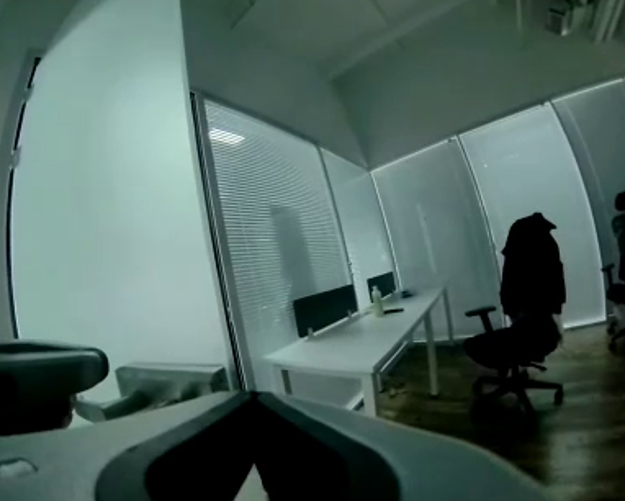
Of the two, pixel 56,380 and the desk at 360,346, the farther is the desk at 360,346.
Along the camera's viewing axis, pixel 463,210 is 2.6 m out.
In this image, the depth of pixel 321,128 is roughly 2.4 m.
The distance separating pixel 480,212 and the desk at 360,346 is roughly 2.3 m.
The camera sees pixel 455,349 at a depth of 2.5 m.
